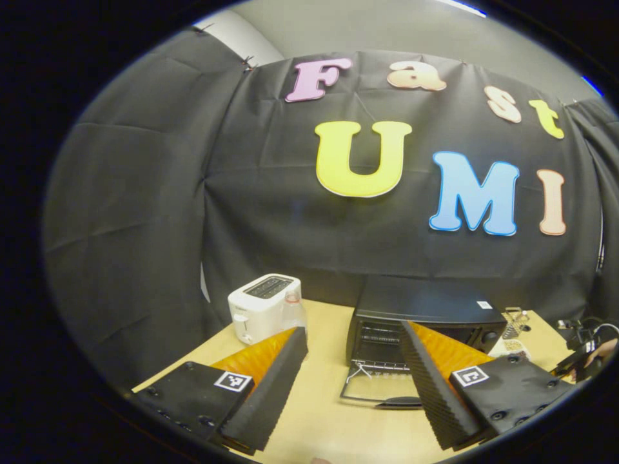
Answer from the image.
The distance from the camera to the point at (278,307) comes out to 0.518 m.
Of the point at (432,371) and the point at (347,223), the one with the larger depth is the point at (347,223).
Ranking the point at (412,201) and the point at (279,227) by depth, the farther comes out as the point at (279,227).
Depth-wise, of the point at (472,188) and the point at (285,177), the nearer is the point at (472,188).
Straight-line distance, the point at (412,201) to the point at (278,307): 0.562 m.
